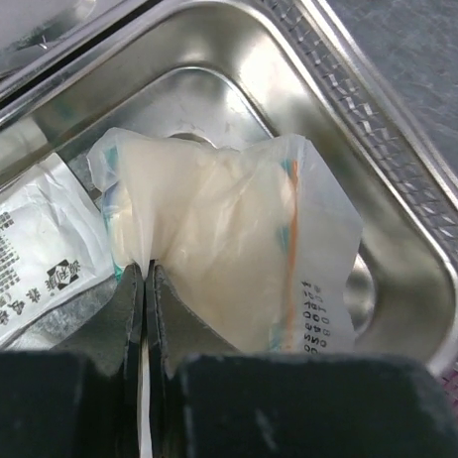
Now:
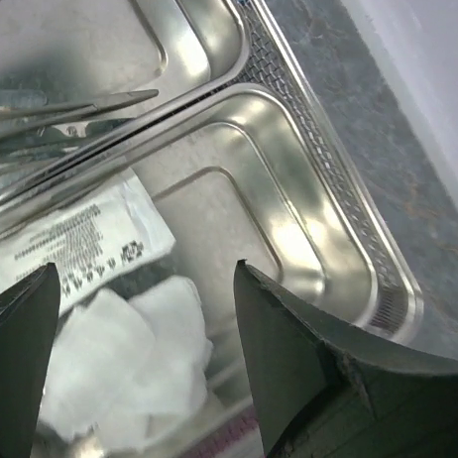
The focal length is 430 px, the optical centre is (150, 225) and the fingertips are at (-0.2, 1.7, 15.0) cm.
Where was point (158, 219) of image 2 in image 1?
[101, 224]
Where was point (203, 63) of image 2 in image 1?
out of view
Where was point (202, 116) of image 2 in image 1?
[145, 53]
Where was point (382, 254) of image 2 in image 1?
out of view
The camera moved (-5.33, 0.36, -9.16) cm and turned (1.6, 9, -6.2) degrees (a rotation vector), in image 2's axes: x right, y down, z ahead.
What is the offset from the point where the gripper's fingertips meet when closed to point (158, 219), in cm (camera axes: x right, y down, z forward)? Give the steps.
Same point in image 1: (101, 224)
Lens distortion: small
Without the rotation = (101, 224) rotated by (-1.6, -9, 6.2) degrees = (31, 227)
Parallax in x = 31 − 158 = -127 px
Pixels from centre = 31 − 150 = -119 px
Depth = (focal length × move right − pixels from centre × move ahead) ÷ parallax = (430 × (-5.33) − (-119) × (-9.16)) ÷ (-127) = (-2291.9 − 1090.04) ÷ (-127) = -3381.94 ÷ (-127) = 26.6 cm
Right of the camera = (x − centre x) × depth ÷ focal length = (158 − 150) × 26.6 ÷ 430 = 0.5 cm
Down from the camera = (y − centre y) × depth ÷ focal length = (219 − 225) × 26.6 ÷ 430 = -0.4 cm
From the fingertips = (right, down, depth) − fingertips = (0.5, -0.4, 26.6) − (-0.2, 1.7, 15.0) = (0.7, -2.1, 11.6) cm
Between the fingers? no
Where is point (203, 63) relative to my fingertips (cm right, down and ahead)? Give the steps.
Same point in image 1: out of view, so can't triangulate
Estimated depth ≈ 27.0 cm
Right of the camera = (x − centre x) × depth ÷ focal length = (203 − 150) × 27.0 ÷ 430 = 3.3 cm
Down from the camera = (y − centre y) × depth ÷ focal length = (63 − 225) × 27.0 ÷ 430 = -10.2 cm
From the fingertips = (right, down, depth) − fingertips = (3.3, -10.2, 27.0) − (-0.2, 1.7, 15.0) = (3.5, -11.9, 12.0) cm
Between the fingers? no
